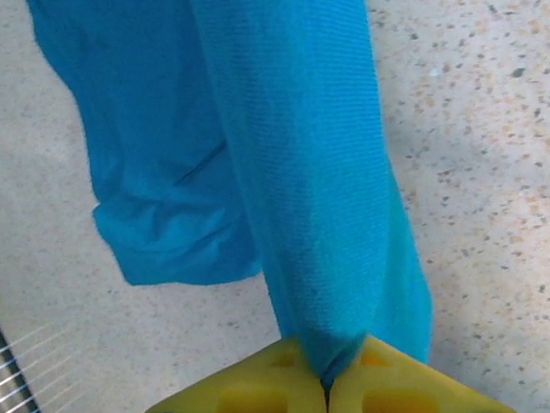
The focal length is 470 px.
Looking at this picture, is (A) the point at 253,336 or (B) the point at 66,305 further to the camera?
(B) the point at 66,305

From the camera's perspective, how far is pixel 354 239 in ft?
0.268

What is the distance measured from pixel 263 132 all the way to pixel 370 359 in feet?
0.138

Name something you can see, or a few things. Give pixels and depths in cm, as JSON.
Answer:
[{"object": "cloth", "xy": [296, 143], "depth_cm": 7.5}]

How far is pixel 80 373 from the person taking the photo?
0.526 metres

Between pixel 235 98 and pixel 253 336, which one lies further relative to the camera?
pixel 253 336

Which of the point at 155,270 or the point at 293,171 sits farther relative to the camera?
the point at 155,270

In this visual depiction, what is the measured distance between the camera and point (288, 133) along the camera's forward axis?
0.075 metres

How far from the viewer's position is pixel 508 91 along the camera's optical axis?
19.2 cm

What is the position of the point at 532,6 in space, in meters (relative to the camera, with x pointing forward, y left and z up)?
(0.176, -0.103, 0.080)

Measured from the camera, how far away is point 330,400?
68mm

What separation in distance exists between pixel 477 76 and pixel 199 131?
0.554ft

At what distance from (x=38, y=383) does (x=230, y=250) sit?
0.430 metres

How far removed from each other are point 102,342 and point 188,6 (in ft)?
1.114

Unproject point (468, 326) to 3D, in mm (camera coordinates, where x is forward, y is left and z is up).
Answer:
(240, -101, -63)

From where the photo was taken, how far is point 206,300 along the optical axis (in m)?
0.360

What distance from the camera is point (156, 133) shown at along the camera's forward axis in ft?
1.049

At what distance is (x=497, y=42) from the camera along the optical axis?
7.40 inches
